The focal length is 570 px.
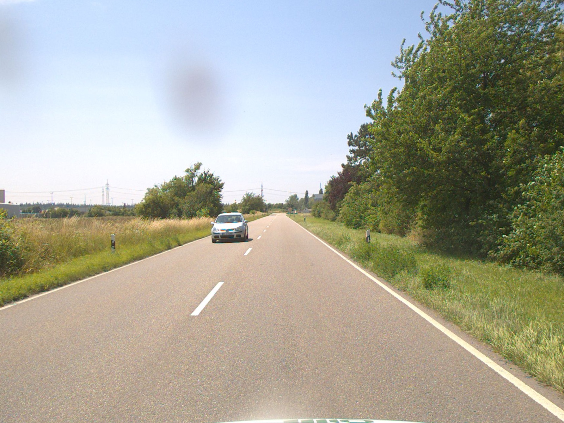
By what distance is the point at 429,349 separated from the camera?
6425mm

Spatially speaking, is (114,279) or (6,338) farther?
(114,279)

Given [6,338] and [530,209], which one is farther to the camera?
[530,209]

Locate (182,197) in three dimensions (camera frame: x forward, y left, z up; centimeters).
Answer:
(6761, 1182, 161)

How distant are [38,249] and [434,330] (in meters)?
11.8

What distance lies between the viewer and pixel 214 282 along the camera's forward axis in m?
12.4

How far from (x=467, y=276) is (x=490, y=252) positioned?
4417 mm

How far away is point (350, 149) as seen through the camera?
6292 centimetres

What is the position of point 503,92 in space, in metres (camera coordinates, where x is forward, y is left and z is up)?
(23.63, -9.32, 4.78)

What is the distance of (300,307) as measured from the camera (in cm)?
928

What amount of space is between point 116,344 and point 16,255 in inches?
391

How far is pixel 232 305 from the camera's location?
31.3ft

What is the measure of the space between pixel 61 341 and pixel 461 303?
224 inches

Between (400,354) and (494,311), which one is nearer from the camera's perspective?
(400,354)

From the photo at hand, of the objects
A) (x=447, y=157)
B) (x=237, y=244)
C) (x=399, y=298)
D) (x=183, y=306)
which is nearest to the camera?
(x=183, y=306)

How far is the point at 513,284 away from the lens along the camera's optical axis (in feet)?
38.3

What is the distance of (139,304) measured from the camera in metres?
9.75

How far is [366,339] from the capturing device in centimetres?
683

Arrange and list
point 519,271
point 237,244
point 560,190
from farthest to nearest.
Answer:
1. point 237,244
2. point 519,271
3. point 560,190

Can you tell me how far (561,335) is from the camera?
20.0 feet

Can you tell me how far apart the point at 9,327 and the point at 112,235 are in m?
15.9

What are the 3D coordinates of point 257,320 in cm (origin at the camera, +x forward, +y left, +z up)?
(817, 35, -148)

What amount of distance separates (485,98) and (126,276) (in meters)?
15.3
